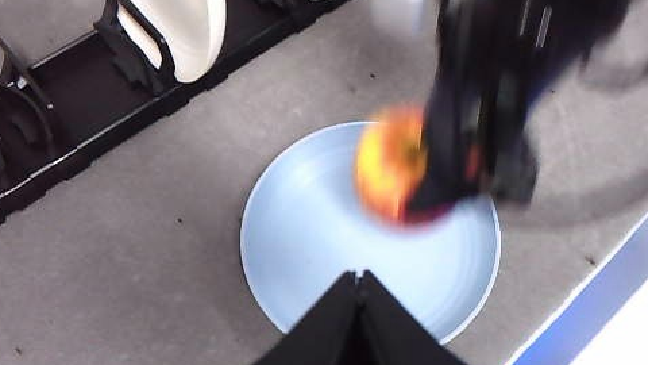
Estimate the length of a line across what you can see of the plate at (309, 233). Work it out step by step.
Physical size ~ 20.0 cm
Opposite edges: (242, 221), (498, 238)
Size in the image = sqrt((498 - 242)**2 + (238 - 221)**2) = 257 px
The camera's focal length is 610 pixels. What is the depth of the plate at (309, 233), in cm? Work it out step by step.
Depth = focal length * physical size / size in the image = 610 * 20.0 / 257 = 47.5 cm
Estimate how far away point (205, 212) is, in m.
0.504
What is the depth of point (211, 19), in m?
0.454
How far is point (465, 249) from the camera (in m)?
0.483
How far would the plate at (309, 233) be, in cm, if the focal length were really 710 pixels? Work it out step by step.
Depth = focal length * physical size / size in the image = 710 * 20.0 / 257 = 55.3 cm
